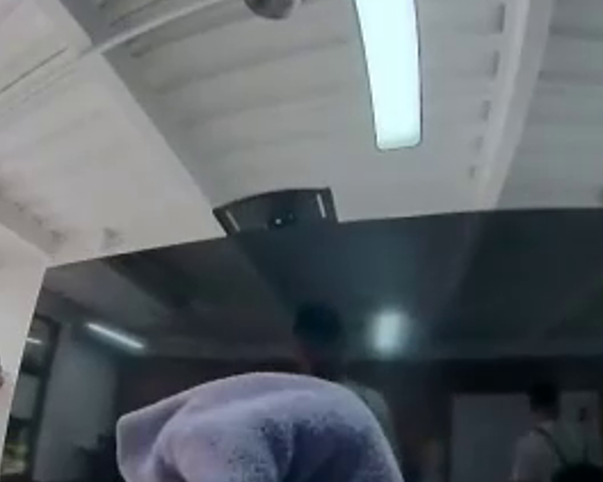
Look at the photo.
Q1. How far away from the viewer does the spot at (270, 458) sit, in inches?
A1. 3.3 inches

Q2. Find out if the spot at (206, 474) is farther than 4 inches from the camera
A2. Nope

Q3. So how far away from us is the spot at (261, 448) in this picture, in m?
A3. 0.083 meters

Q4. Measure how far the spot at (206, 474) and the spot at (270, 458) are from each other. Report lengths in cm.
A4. 1.9 centimeters

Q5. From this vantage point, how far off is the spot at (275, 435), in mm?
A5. 87 millimeters

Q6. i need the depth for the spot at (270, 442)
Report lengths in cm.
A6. 8.5 centimeters

